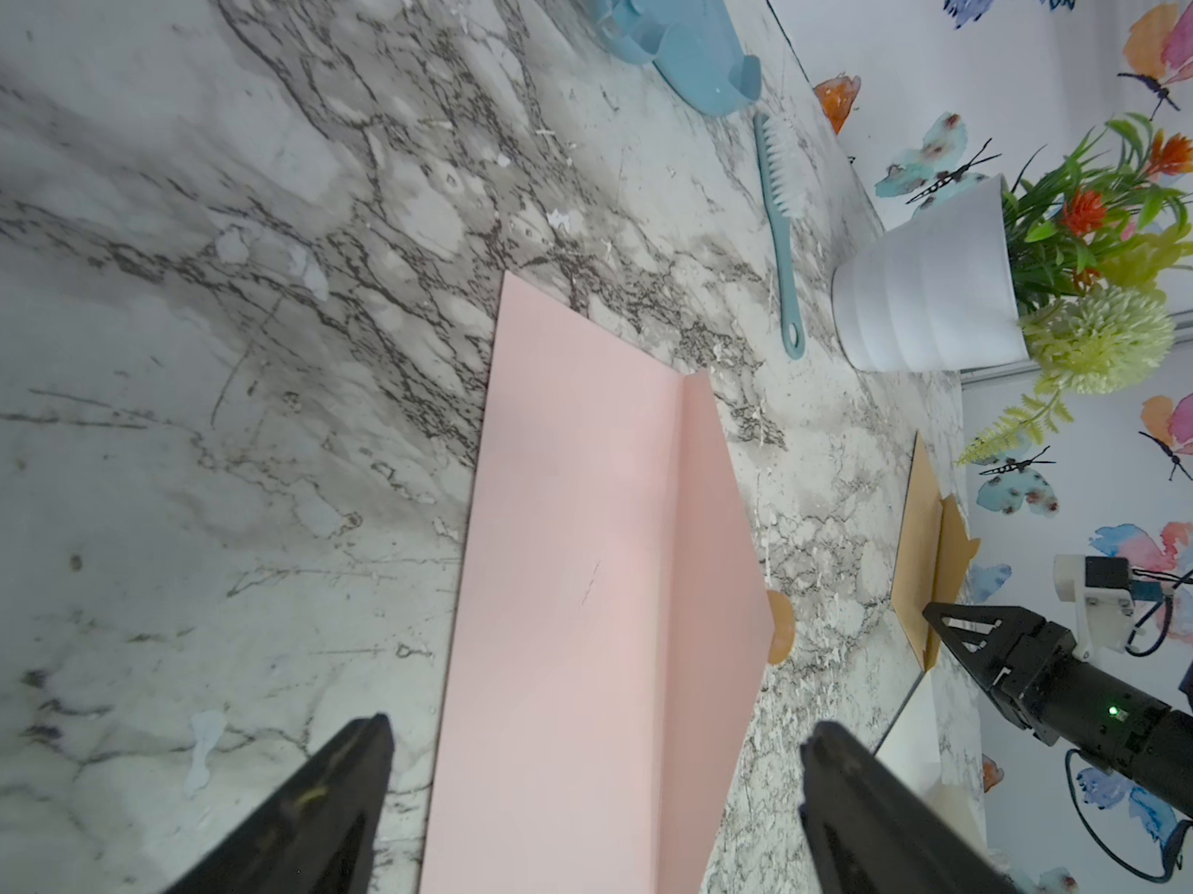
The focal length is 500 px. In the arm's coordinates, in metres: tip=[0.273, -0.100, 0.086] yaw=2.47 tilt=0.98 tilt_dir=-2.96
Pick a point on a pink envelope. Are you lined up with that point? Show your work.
Pink envelope: at (615, 616)
Spot straight below the gripper: (412, 679)
Offset right in the image ≈ 0.085 m
Offset up in the image ≈ 0.012 m
Image right, in the arm's axes = (cos(yaw), sin(yaw)) = (cos(2.47), sin(2.47)) = (-0.783, 0.622)
Image up, in the arm's axes = (-sin(yaw), cos(yaw)) = (-0.622, -0.783)
Move = offset right * image right + offset up * image up = 0.085 * (-0.783, 0.622) + 0.012 * (-0.622, -0.783) = (-0.074, 0.043) m
Target = tip + move = (0.273, -0.100) + (-0.074, 0.043) = (0.199, -0.057) m
Distance to move = sqrt((-0.074)^2 + 0.043^2) = 0.086 m
Lined up (within 0.02 m)? 0.086 >= 0.02, so no
